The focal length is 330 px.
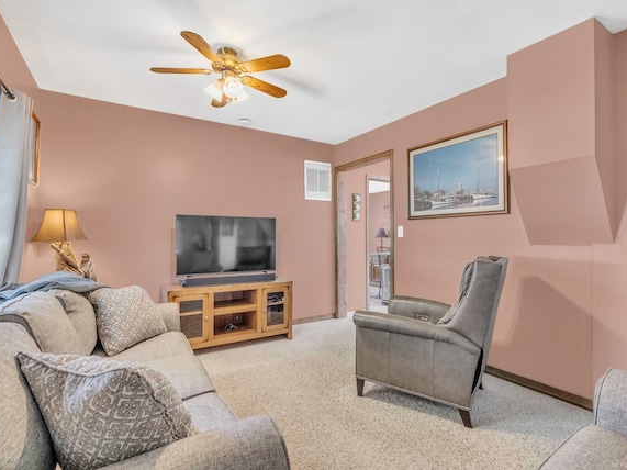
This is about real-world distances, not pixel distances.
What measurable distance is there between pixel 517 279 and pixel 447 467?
1.57 m

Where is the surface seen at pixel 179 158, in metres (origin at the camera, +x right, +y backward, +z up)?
(-1.45, -3.59, 0.83)

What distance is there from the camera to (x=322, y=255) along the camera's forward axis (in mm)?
4479

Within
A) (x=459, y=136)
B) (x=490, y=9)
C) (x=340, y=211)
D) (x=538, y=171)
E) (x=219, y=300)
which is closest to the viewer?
(x=490, y=9)

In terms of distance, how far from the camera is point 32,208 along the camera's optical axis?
2.86 m

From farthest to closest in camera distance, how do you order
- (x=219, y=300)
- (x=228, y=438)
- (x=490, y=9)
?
1. (x=219, y=300)
2. (x=490, y=9)
3. (x=228, y=438)

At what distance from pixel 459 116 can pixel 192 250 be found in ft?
9.60

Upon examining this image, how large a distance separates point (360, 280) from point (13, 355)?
4231 mm

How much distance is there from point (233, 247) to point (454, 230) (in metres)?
2.29

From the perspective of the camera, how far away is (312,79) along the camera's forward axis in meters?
2.74

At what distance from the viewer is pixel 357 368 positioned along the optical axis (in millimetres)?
2297

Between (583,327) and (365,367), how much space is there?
1522 mm

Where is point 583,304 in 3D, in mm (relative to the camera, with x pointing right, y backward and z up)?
(1857, -2199, -479)

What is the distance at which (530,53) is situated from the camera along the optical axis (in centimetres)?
222

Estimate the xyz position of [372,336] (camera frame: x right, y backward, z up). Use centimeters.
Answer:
(41, -222, -69)

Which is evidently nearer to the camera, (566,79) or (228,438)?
(228,438)

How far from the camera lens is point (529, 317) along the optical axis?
2490 millimetres

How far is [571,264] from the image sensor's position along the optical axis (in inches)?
89.0

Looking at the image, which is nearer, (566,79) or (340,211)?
(566,79)

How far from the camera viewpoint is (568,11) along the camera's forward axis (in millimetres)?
1874

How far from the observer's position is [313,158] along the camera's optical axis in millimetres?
4447

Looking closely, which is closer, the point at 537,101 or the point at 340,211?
the point at 537,101

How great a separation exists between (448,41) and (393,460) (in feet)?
8.45
